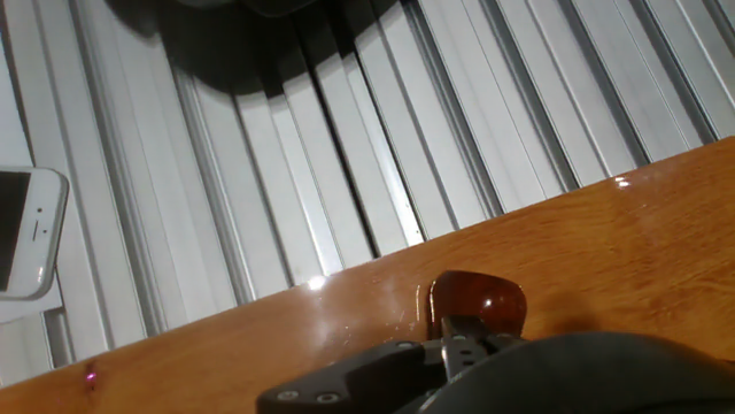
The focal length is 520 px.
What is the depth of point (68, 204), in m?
0.27
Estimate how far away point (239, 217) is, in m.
0.27
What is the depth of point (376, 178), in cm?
28.3
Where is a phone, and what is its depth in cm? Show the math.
Pixel: (35, 188)
Edges: (34, 168), (34, 298)
Span in pixels = 298 - 168 = 130 px
True span ≈ 6.6 cm
Depth = focal length * true span / span in pixels = 520 * 6.6 / 130 = 26.4 cm
